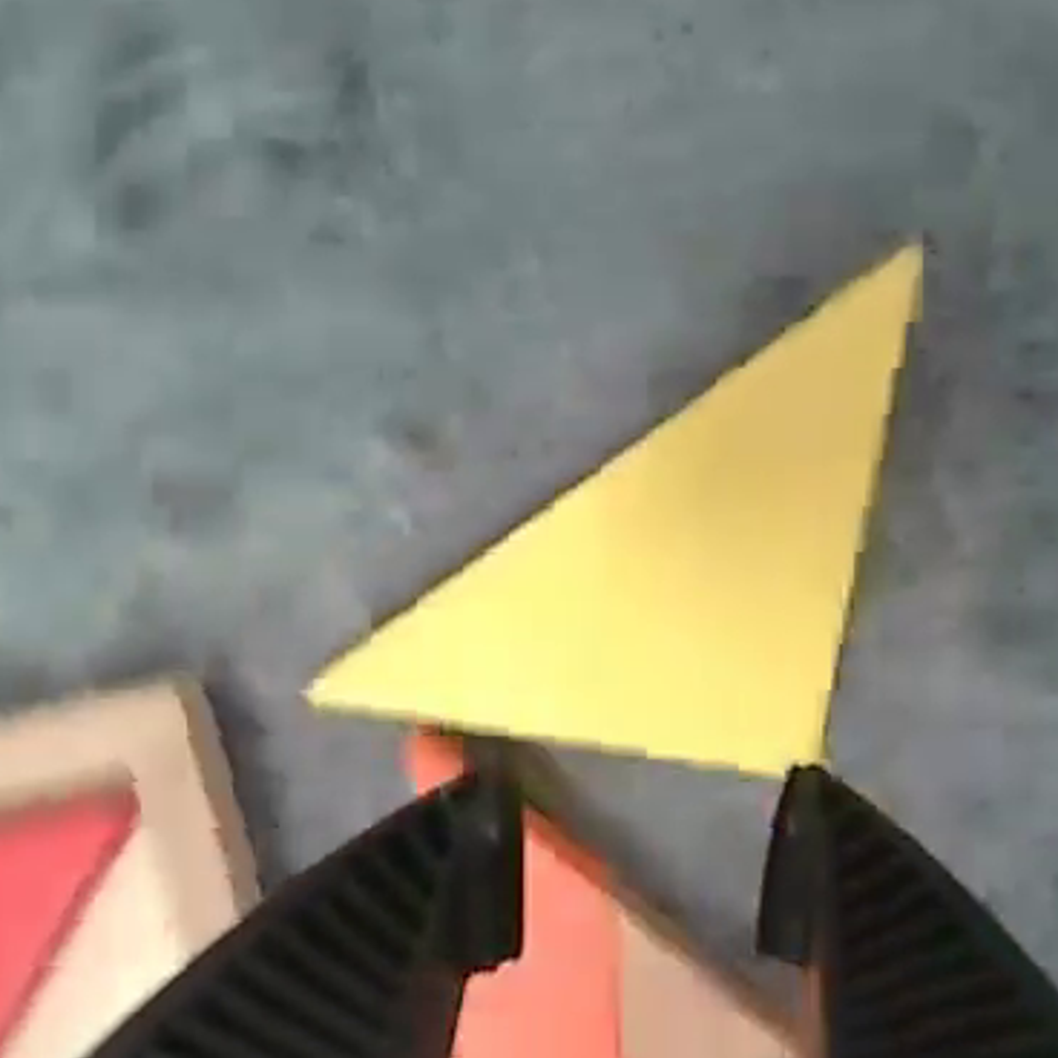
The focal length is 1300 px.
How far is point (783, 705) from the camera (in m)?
0.176
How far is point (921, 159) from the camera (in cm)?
16.5
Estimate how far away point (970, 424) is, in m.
0.169
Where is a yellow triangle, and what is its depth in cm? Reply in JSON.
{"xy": [677, 567], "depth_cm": 17.5}
